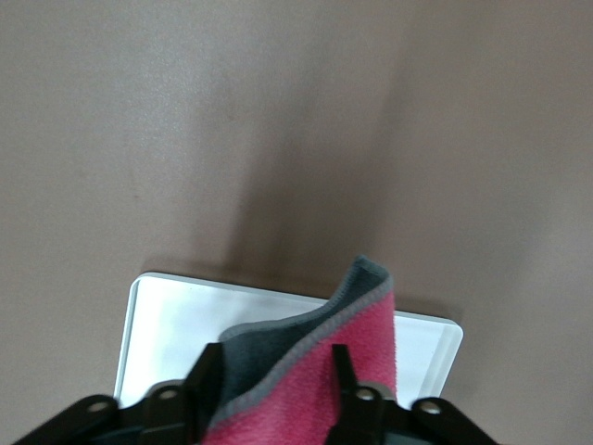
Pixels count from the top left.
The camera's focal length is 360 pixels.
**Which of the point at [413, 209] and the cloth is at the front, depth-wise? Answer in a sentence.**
Of the point at [413, 209] and the cloth, nearest the camera position is the cloth.

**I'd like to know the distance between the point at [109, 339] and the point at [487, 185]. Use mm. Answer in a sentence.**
The 3D distance between the point at [109, 339] and the point at [487, 185] comes to 283 millimeters.

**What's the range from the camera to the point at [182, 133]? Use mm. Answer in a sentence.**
Along the camera's viewing axis, the point at [182, 133] is 214 millimeters out.

